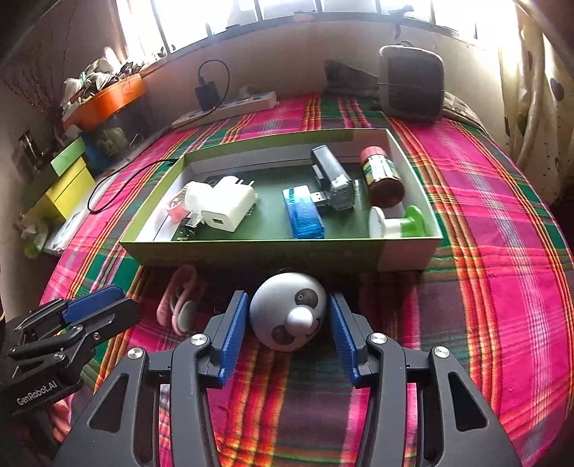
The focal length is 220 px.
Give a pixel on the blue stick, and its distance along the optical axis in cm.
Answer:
(303,215), 15.8 cm

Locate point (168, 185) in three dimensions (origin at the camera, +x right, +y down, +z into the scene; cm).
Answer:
(-13.1, -6.3, 21.6)

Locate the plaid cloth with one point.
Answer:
[502, 222]

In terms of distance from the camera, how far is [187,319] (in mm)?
128

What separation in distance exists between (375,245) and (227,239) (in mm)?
116

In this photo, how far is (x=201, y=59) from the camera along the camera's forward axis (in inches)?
15.55

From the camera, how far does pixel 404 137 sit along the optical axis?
0.249m

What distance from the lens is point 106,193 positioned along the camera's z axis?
0.327 meters

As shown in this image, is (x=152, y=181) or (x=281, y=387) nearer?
(x=281, y=387)

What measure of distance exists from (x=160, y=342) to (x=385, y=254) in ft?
0.534

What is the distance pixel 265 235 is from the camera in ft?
0.568

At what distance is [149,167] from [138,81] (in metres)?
0.370

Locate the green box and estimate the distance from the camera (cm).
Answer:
[280, 248], 12.5 cm

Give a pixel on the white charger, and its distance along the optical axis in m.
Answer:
[229,210], 0.170 m

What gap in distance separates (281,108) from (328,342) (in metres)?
0.432

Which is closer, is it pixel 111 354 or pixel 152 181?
pixel 111 354

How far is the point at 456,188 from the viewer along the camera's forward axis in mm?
173

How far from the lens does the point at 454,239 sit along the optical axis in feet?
0.455

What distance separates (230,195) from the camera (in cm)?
18.2

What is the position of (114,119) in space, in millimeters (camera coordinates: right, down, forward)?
(-449, -318, 380)

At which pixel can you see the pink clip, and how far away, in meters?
(179, 300), 0.130 meters

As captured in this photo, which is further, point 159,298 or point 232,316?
point 159,298
